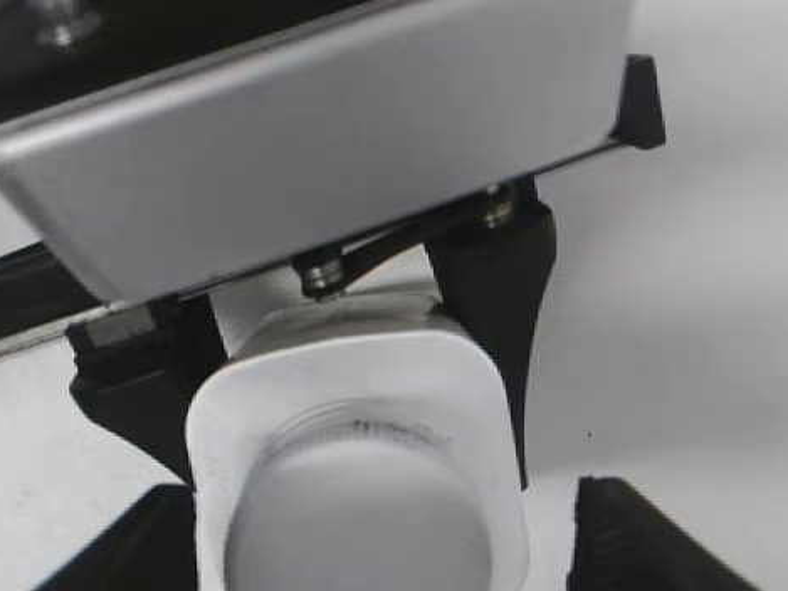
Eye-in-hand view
Question: What is the distance between the camera and the cap at pixel x=362, y=580?
[a] 6.6 cm
[b] 11.9 cm
Answer: b

Question: Compute the x-y correction (tool frame, no approach) needed to point the gripper at the cap at pixel x=362, y=580.
Answer: left: 0.4 cm and down: 0.3 cm

